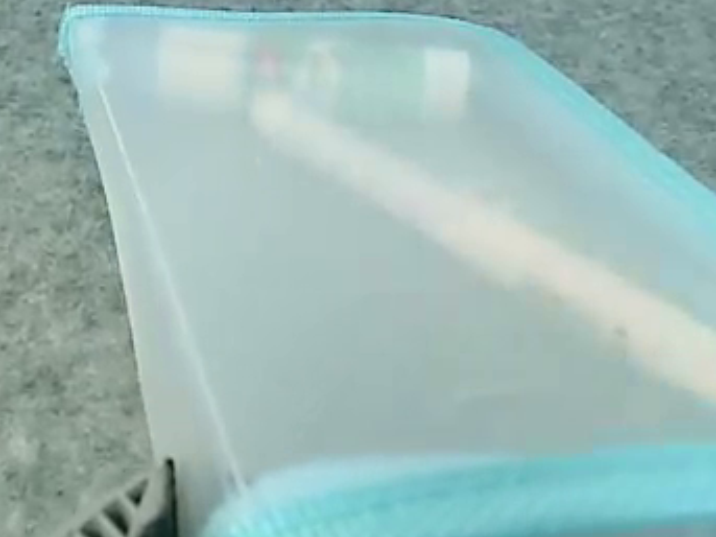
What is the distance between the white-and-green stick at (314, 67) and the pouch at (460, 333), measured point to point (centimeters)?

9.3

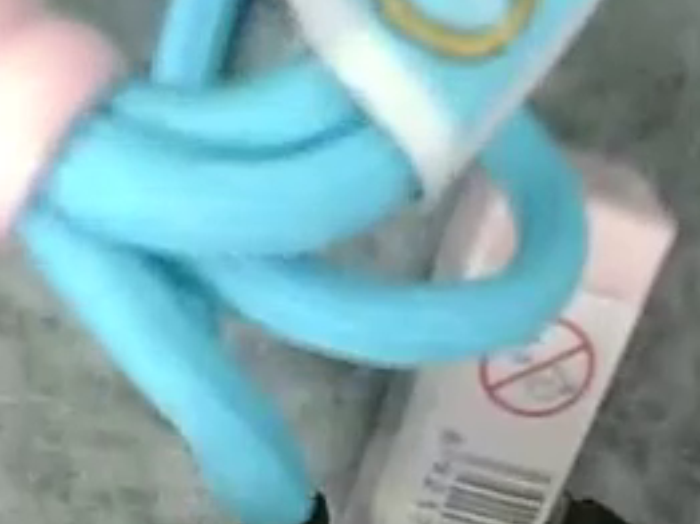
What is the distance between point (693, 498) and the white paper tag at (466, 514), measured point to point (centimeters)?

3.0

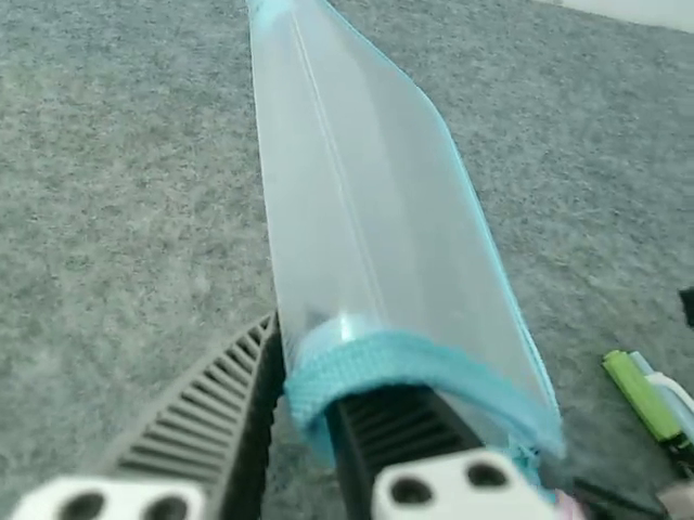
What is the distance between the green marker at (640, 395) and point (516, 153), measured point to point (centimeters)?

13.2

